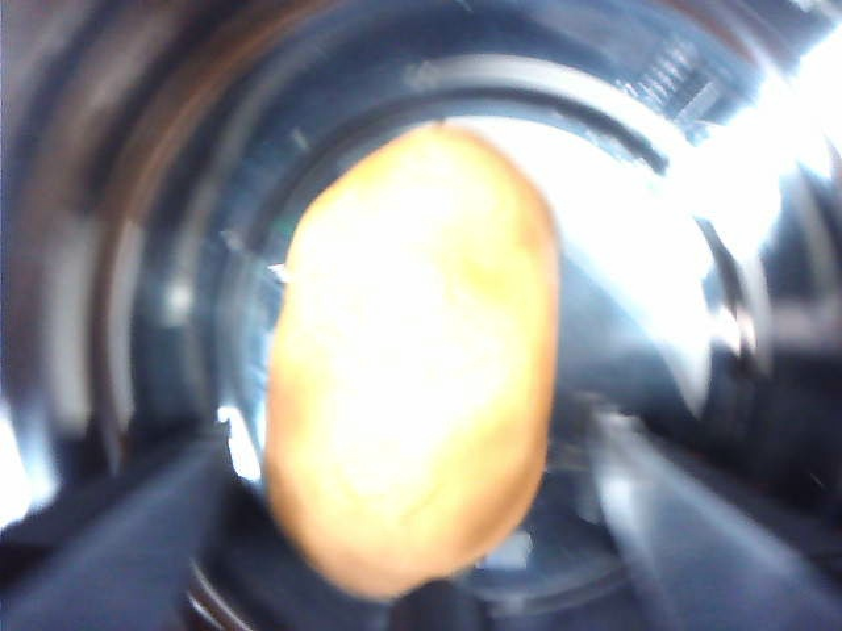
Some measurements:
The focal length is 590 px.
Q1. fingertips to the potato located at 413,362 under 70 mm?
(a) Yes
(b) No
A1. (a)

